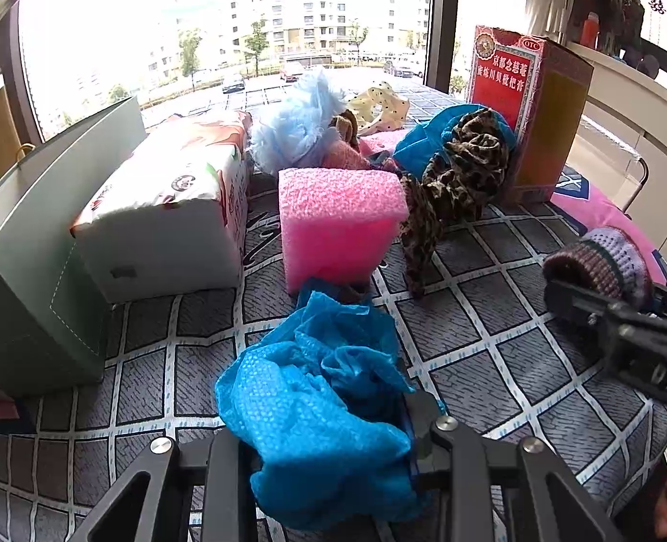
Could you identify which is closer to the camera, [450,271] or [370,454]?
[370,454]

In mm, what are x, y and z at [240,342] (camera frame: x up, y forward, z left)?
(-37, 147, 49)

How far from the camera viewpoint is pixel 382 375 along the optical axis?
0.286 feet

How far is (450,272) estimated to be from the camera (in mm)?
184

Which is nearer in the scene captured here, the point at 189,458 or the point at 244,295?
the point at 189,458

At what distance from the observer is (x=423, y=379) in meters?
0.136

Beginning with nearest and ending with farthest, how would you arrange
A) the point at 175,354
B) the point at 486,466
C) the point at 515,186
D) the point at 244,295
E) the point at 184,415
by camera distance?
the point at 486,466 → the point at 184,415 → the point at 175,354 → the point at 244,295 → the point at 515,186

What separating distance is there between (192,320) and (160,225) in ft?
0.189

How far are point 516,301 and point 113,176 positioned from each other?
284 mm

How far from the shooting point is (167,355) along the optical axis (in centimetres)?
13.9

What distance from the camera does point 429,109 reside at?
450 mm

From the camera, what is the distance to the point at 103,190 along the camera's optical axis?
0.141 m

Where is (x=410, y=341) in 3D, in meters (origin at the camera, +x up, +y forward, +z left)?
(-0.037, 0.151, -0.041)

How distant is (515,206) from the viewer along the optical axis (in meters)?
0.247

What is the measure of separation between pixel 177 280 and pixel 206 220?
4.8cm

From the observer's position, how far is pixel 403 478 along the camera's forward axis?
0.064 metres

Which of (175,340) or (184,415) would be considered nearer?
(184,415)

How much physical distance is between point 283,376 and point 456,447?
52mm

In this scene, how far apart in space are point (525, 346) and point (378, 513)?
0.438 feet

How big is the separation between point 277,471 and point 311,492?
0.040ft

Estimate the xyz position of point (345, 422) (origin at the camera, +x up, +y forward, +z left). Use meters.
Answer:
(-0.036, 0.063, -0.003)

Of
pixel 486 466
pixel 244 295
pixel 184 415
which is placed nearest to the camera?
pixel 486 466

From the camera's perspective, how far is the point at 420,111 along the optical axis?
43.3 centimetres
